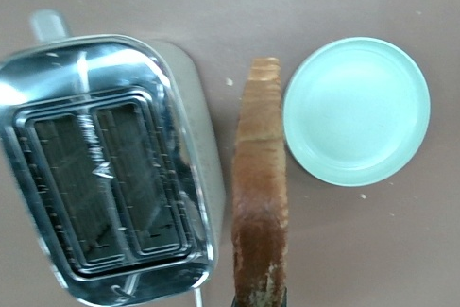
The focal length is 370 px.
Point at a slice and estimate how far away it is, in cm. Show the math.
Pixel: (260, 185)
Edges: (232, 193), (286, 193)
Size in pixels = 286 - 232 = 54 px
Real size ≈ 1.9 cm
Depth = focal length * real size / size in pixels = 370 * 1.9 / 54 = 13.0 cm
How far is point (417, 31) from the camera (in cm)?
48.6
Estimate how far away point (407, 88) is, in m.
0.492
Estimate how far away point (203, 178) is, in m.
0.347
